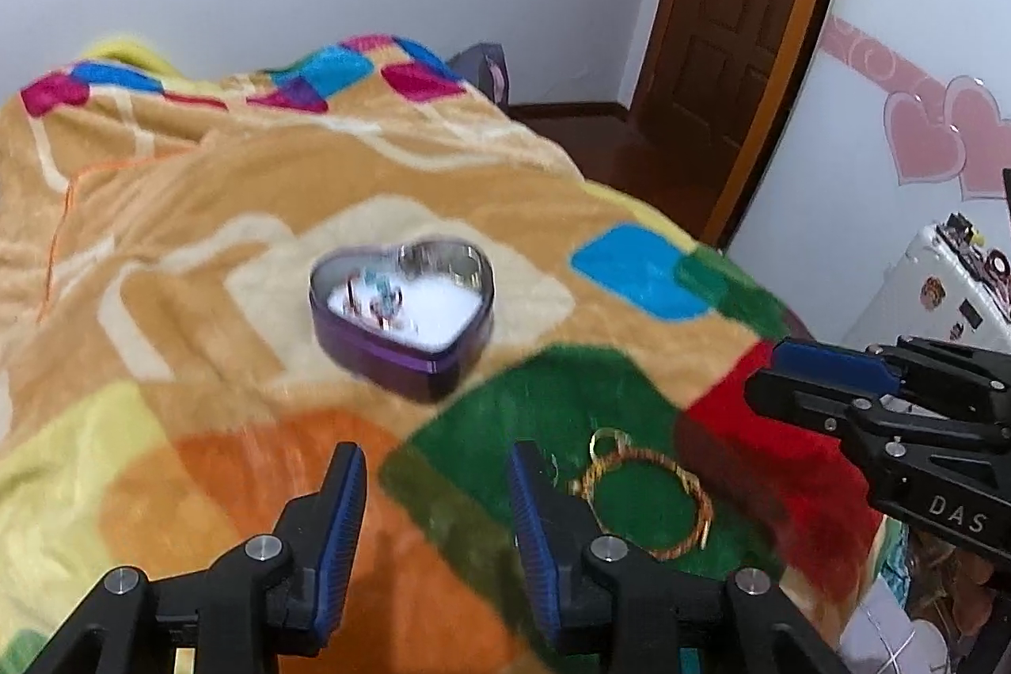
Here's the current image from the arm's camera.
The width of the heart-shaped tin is 9.1cm.
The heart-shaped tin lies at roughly 25.0cm from the camera.
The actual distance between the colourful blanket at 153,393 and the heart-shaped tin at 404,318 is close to 12.9cm.
